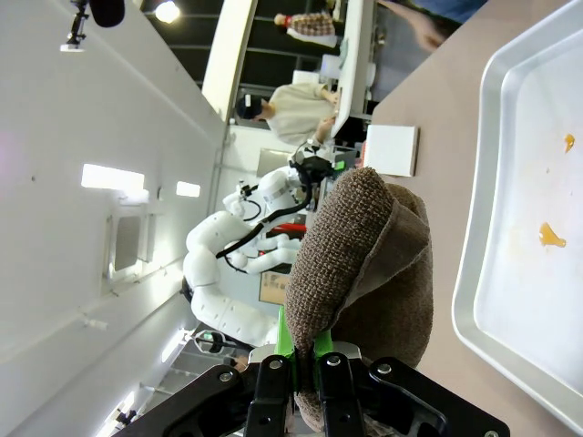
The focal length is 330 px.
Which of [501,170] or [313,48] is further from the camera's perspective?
[313,48]

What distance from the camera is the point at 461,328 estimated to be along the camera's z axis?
1.143 feet

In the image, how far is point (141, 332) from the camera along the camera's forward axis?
3269 mm

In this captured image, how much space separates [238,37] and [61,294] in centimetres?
450.8

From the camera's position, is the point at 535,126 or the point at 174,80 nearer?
the point at 535,126

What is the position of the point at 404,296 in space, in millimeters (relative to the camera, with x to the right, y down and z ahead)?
(52, 33, 145)

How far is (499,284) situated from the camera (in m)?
0.324

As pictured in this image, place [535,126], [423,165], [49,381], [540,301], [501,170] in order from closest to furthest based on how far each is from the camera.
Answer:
[540,301]
[535,126]
[501,170]
[423,165]
[49,381]

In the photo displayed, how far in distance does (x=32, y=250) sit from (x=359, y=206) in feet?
7.213

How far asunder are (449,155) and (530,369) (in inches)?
14.62

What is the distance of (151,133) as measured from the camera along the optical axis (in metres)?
3.072

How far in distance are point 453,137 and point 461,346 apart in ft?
1.080

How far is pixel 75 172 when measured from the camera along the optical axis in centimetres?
197.6

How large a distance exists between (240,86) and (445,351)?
5206 millimetres

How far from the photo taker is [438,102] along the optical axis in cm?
56.1

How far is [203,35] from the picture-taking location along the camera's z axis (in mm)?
4645

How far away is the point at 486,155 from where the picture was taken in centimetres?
36.0

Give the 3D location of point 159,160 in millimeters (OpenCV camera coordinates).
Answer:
(-1418, -687, 3356)

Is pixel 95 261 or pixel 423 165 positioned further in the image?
pixel 95 261

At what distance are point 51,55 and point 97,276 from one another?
1.748 meters

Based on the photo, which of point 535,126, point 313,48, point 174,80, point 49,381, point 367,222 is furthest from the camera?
point 313,48

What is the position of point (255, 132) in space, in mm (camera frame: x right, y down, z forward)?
(-595, -1515, 5326)

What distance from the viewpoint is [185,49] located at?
15.269 ft
